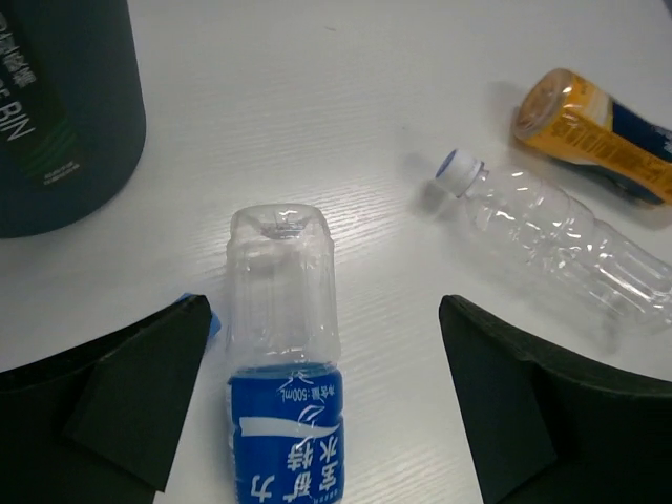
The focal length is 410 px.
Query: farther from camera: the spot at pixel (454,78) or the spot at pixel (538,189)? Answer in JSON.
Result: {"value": "spot at pixel (454,78)"}
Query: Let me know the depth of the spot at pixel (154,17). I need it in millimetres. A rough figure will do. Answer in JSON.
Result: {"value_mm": 309}
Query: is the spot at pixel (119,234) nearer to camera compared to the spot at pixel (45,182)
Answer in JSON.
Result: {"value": false}
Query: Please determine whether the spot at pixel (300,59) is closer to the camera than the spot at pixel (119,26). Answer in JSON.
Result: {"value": false}
